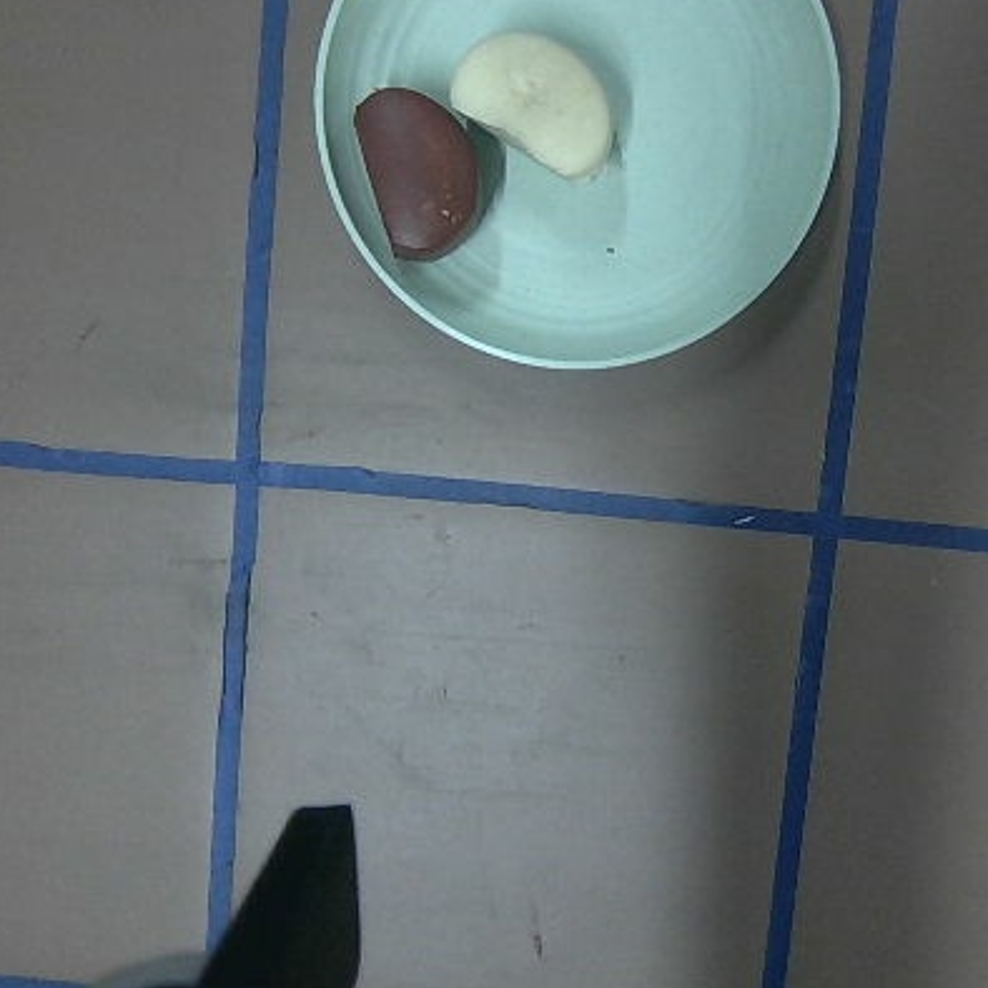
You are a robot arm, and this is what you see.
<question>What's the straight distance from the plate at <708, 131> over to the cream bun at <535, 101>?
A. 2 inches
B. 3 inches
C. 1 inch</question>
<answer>B.</answer>
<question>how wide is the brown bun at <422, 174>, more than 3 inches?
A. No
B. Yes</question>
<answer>A.</answer>
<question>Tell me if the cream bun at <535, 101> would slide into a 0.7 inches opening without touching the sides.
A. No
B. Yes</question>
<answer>A.</answer>
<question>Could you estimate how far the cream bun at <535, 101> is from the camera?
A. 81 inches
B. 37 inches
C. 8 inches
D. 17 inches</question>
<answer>D.</answer>
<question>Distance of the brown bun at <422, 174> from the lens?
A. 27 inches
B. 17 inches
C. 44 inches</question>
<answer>B.</answer>
